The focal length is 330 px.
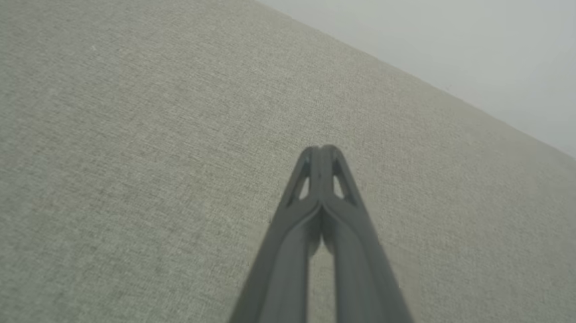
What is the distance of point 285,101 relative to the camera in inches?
11.47

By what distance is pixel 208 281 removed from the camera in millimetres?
184

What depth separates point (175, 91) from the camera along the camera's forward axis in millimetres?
259

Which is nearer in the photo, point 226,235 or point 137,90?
point 226,235

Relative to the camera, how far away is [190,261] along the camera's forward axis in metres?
0.187

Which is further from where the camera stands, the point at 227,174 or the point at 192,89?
the point at 192,89

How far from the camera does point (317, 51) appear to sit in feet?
1.277

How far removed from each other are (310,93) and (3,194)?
0.225 meters

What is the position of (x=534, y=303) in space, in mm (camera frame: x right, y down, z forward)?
(187, 110, 232)

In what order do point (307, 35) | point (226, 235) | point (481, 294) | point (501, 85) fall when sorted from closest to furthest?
1. point (226, 235)
2. point (481, 294)
3. point (307, 35)
4. point (501, 85)

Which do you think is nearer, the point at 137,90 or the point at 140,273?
the point at 140,273

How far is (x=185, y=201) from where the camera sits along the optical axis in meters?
0.205

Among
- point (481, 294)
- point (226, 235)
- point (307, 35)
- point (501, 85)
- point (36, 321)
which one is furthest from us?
point (501, 85)

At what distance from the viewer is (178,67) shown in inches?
10.92

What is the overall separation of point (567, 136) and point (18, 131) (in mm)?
896

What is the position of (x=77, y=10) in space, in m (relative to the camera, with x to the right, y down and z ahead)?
(-0.179, -0.130, 0.291)

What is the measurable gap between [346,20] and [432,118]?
13.29 inches

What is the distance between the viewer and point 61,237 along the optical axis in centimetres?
17.7

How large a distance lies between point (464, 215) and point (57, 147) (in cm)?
29.4

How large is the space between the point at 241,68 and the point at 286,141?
0.304ft

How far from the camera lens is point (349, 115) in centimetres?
30.9

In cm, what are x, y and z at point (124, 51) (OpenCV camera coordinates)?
(-12.8, -8.8, 27.1)

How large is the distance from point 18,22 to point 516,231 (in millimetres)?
443
